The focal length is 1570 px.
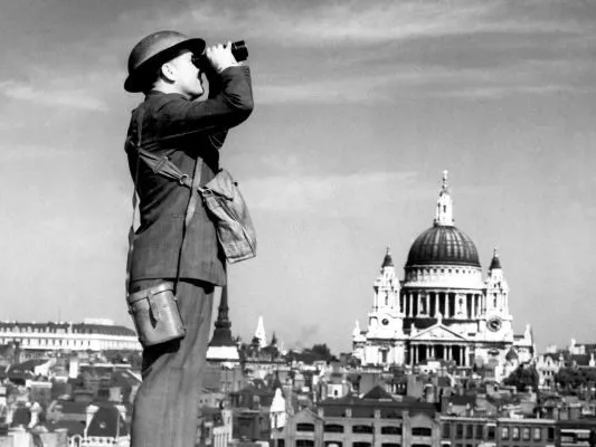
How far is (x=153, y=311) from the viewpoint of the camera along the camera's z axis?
245 inches

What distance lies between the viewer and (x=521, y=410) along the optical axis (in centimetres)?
7983

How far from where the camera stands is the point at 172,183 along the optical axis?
6.33 metres

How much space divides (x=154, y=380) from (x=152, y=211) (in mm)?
682

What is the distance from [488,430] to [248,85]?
71385 millimetres

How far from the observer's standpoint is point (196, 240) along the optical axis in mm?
6268

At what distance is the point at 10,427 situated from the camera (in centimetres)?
6624

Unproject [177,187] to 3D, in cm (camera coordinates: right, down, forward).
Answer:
(-49, -15, 632)

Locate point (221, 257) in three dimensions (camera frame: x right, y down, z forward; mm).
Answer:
(-308, 138, 6367)

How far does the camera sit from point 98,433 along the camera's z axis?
6780 cm

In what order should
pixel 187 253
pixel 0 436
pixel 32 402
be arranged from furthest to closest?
pixel 32 402, pixel 0 436, pixel 187 253

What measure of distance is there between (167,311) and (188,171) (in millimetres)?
583

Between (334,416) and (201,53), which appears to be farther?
(334,416)

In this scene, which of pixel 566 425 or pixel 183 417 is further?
pixel 566 425

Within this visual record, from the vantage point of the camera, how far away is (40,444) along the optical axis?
6309 cm

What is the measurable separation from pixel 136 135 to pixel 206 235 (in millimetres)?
528

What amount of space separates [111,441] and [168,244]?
6247cm

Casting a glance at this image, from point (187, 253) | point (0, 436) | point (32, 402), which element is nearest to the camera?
point (187, 253)

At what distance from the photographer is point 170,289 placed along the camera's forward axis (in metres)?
6.25

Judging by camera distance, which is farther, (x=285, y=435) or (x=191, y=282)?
(x=285, y=435)

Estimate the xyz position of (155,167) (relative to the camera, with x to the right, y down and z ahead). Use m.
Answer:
(-0.57, -0.23, 6.34)

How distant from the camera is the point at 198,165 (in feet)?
20.9

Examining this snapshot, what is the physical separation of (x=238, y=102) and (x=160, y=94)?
49 cm
